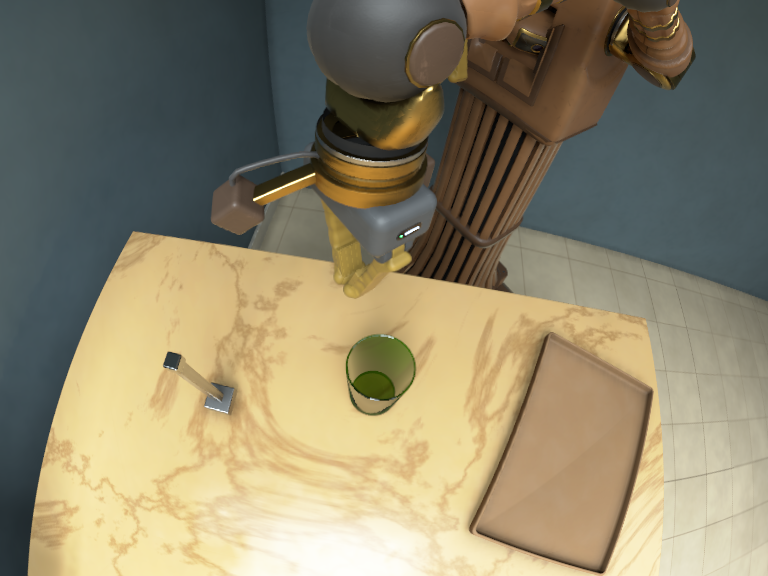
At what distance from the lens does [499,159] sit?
74.8 centimetres

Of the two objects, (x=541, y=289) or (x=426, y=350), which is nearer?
(x=426, y=350)

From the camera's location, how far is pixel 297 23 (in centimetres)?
106.7

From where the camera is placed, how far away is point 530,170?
0.75 metres

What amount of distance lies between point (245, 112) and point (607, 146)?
1.52 metres

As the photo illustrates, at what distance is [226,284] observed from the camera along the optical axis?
0.49 meters

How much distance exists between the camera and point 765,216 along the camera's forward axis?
4.214 ft

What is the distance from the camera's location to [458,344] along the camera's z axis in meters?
0.48

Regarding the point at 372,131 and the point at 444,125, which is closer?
the point at 372,131

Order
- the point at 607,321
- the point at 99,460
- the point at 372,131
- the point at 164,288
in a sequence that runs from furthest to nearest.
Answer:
the point at 607,321 → the point at 164,288 → the point at 99,460 → the point at 372,131

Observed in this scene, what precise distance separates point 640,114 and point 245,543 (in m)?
1.80

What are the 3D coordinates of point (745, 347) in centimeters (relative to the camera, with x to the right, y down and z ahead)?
(262.2, 43.2, 164.4)

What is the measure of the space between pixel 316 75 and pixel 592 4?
1158 millimetres

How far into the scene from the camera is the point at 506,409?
437 mm

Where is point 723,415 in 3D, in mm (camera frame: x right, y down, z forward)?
(2039, 766, 1379)

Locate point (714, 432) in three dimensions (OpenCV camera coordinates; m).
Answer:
(1.895, 0.829, 1.325)

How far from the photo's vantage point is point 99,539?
10.95 inches

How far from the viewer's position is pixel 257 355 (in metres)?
0.44

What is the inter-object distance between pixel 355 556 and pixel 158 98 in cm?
96.2

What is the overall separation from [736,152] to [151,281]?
7.445 feet

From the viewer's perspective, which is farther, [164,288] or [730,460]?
[730,460]

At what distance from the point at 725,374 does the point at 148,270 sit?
282.0 centimetres

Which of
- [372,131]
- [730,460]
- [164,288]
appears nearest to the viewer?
[372,131]
